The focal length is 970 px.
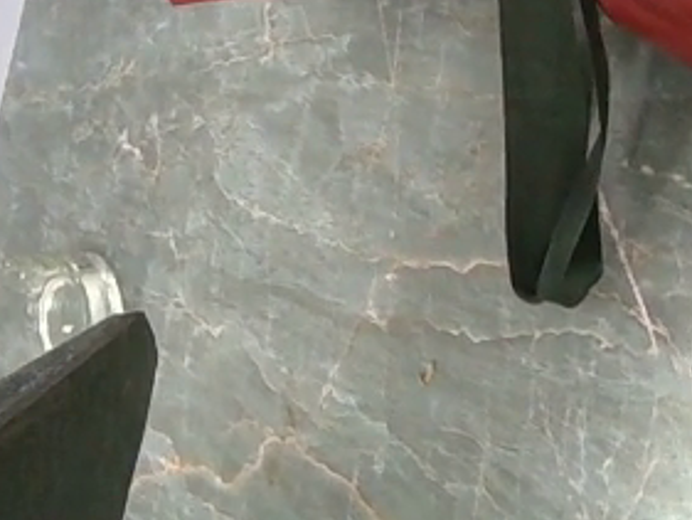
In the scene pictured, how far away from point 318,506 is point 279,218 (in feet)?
0.355

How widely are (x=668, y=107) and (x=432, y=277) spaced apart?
9.9 cm

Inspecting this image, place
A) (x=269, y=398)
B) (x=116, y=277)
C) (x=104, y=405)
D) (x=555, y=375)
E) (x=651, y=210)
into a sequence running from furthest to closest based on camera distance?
(x=116, y=277) → (x=269, y=398) → (x=555, y=375) → (x=651, y=210) → (x=104, y=405)

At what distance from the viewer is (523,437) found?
0.292 m

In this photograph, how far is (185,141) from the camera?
0.416 meters

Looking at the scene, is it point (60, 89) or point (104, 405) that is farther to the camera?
point (60, 89)

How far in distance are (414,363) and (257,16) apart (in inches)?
6.02

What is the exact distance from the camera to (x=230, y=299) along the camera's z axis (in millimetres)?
396

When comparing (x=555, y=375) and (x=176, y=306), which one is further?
(x=176, y=306)

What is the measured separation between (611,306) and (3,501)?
0.198 meters

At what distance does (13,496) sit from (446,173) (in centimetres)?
22.2

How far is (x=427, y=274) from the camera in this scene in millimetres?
319

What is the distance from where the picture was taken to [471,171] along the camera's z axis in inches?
11.91

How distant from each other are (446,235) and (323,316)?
6.7cm

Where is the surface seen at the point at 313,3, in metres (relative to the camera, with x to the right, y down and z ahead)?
(-0.012, -0.095, 0.354)

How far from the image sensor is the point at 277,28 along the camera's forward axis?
0.370m

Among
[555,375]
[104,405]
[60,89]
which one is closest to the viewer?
[104,405]

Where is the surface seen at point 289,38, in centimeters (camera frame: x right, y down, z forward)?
(-2.1, -8.4, 36.5)

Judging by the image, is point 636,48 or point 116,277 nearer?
point 636,48

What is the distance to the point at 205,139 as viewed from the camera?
40.6 centimetres

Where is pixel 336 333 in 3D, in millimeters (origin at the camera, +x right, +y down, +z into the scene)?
(-3, 26, 351)

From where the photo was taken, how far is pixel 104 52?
1.521 ft

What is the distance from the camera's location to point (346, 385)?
0.349 metres
